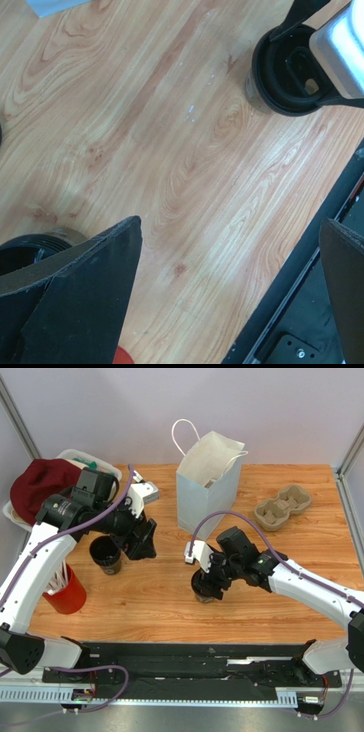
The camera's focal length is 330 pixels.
<question>State whether the takeout coffee located at <279, 72> appears left or right of the gripper.</question>
<answer>right</answer>
<question>Compute the depth of the takeout coffee located at <279, 72> in camera coordinates. A rough figure will do. Say it as you would aloud.</question>
<answer>three hundred ten millimetres</answer>
